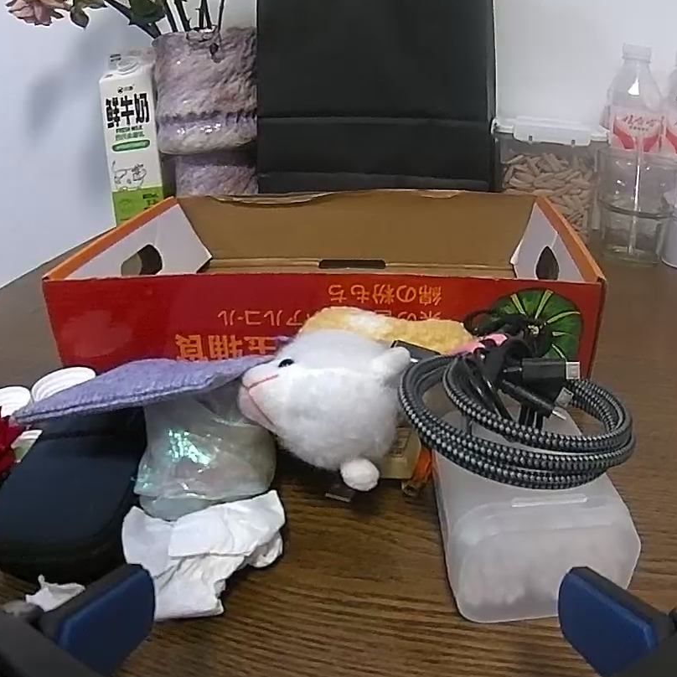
[INFO] the white plush toy aperture needed (centimetres): 6
[INFO] the white plush toy depth value (centimetres): 23
[INFO] the black paper bag distance from viewpoint (centimetres): 56
